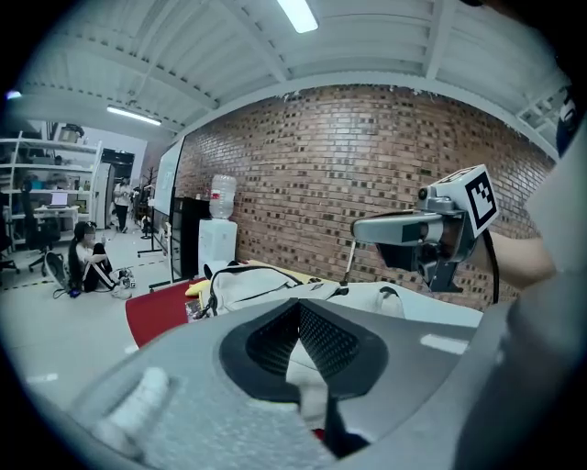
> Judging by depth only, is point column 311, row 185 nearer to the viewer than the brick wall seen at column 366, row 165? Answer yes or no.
no
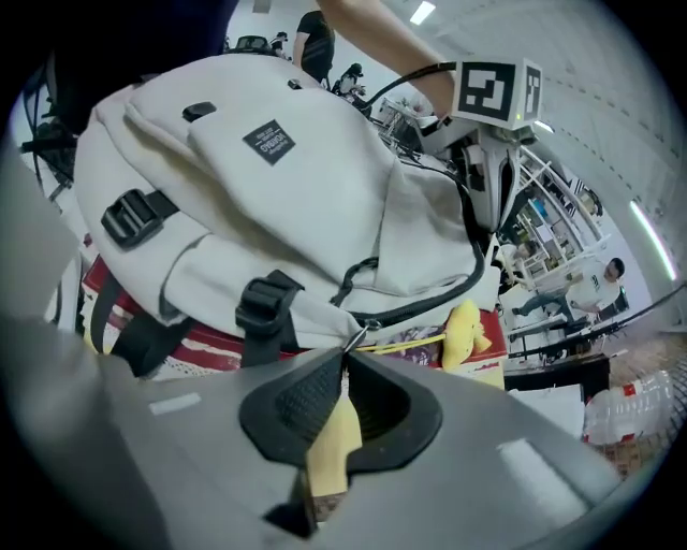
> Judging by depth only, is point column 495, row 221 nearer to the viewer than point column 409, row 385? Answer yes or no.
no
